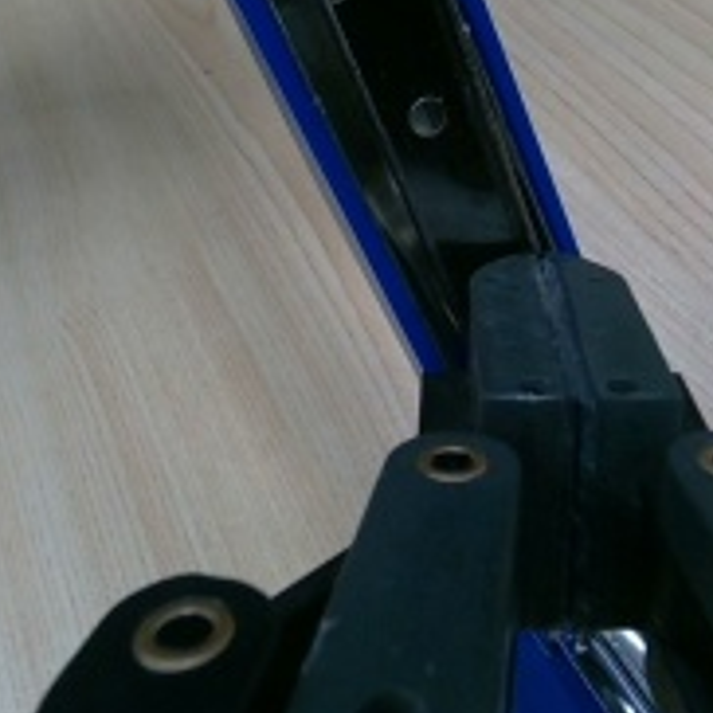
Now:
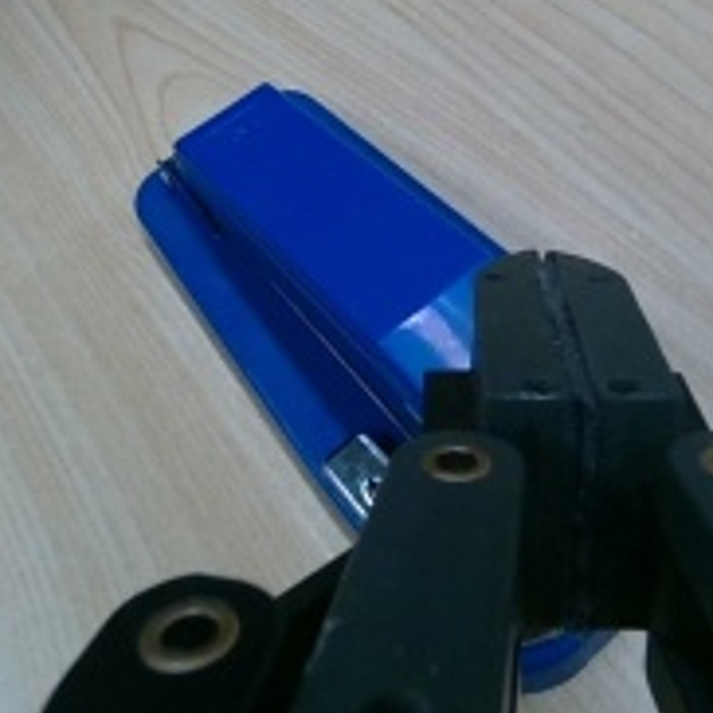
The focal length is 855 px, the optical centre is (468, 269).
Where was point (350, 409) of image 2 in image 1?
out of view
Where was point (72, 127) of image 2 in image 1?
[348, 418]
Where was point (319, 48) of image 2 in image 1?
hidden
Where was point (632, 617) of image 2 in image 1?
on the gripper
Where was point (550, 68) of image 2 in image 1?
out of view
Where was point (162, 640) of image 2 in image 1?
on the gripper
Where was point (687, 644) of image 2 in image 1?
on the gripper
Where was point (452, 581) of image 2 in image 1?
on the gripper
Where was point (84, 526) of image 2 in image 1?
out of view
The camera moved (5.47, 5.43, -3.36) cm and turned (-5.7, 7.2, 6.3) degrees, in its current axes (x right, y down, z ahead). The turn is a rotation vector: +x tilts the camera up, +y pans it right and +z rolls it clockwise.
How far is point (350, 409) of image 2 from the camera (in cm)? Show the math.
Match in image 1: out of view, so can't triangulate
Depth ≈ 15.1 cm
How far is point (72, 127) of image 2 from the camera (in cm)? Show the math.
Match in image 1: (348, 418)
Lens distortion: small
Without the rotation = (348, 418) rotated by (5.7, -7.2, -6.3) degrees = (251, 353)
Parallax in y = 353 - 127 = 226 px
Pixels from centre = 353 - 269 = 84 px
Depth = (focal length · move down - pixels from centre · move ahead) / parallax = (855 · 5.43 - 84 · (-3.36)) / 226 = (4642.65 - (-282.24)) / 226 = 4924.89 / 226 = 21.8 cm
